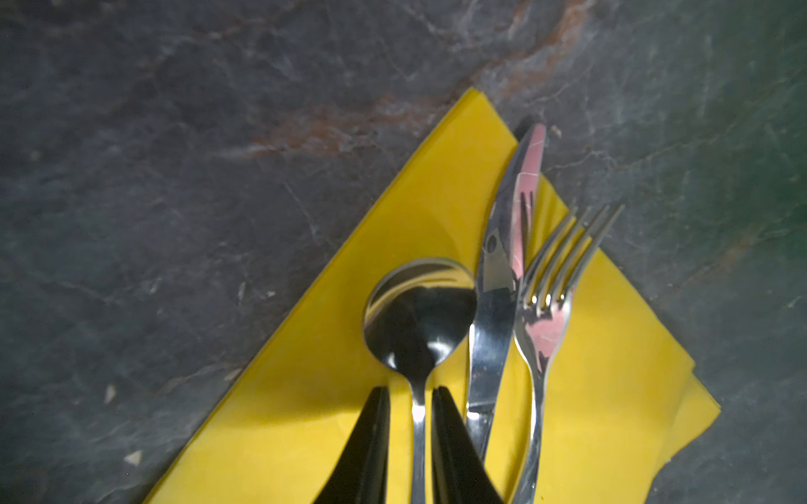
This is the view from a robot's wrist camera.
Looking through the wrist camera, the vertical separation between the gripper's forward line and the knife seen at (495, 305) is three centimetres up.
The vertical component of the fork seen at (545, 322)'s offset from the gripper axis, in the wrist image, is two centimetres up.
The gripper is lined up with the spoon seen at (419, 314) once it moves zero centimetres to the right and three centimetres up.
